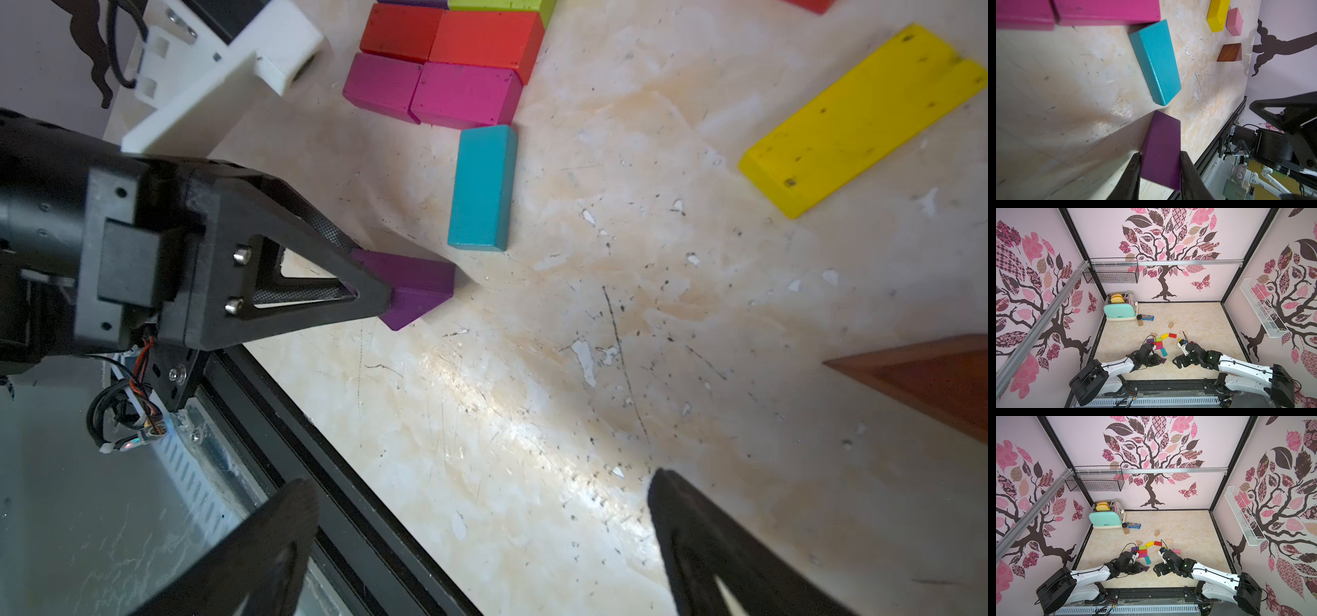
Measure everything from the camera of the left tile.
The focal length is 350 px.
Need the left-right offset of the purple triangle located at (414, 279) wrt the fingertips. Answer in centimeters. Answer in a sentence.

To line the gripper up with the purple triangle located at (414, 279), it needs to move 3.7 centimeters left.

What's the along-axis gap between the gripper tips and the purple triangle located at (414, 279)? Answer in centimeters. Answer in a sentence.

To be level with the purple triangle located at (414, 279), the gripper must still advance 10.7 centimeters.

